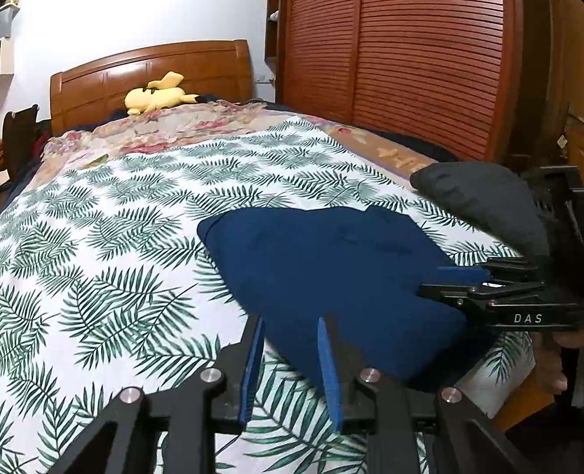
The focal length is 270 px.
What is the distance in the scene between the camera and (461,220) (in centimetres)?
45.5

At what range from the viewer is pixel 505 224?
373 mm

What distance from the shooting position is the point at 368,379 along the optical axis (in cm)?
7.5

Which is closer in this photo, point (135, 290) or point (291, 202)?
point (135, 290)

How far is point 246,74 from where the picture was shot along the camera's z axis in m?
1.64

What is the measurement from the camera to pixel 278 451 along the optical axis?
16.1 cm

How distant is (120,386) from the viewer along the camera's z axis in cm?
19.2

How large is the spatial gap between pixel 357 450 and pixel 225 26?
7.240 feet

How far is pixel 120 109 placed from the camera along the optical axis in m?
1.37

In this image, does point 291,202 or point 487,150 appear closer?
point 291,202

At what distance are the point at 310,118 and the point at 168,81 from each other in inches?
40.08

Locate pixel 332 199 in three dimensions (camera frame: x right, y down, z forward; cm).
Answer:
(7.6, -7.2, 51.1)

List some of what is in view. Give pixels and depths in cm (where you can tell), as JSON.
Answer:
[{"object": "floral quilt", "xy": [171, 130], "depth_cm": 111.5}, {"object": "dark grey cloth", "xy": [480, 203]}, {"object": "headboard", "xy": [189, 64], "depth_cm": 145.7}, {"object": "yellow plush", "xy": [158, 93], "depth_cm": 129.1}, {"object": "louvred wardrobe", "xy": [405, 49], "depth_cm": 93.7}, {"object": "leaf-print sheet", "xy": [96, 247], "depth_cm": 37.2}]

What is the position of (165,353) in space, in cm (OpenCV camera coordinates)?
(-12.8, 11.6, 23.2)

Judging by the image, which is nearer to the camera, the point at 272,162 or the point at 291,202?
the point at 291,202

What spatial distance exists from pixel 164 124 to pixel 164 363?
52.99 inches

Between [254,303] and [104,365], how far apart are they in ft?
0.60

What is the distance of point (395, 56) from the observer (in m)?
1.01
